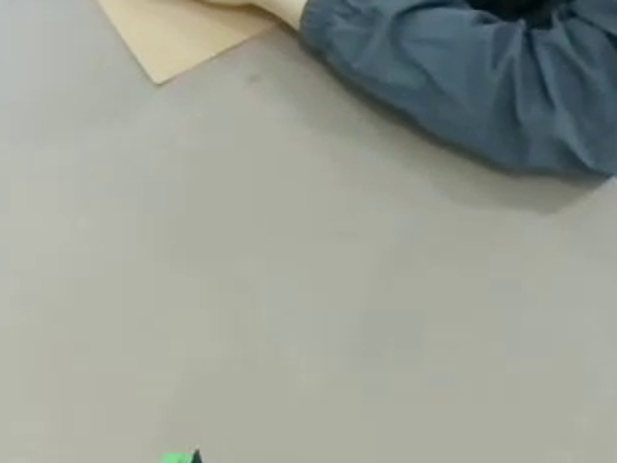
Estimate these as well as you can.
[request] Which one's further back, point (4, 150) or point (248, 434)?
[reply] Point (4, 150)
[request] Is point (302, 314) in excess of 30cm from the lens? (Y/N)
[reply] Y
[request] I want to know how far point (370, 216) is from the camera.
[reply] Around 50.1cm
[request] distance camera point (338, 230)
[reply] Around 49.6cm
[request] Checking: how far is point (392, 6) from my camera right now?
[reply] Around 49.5cm
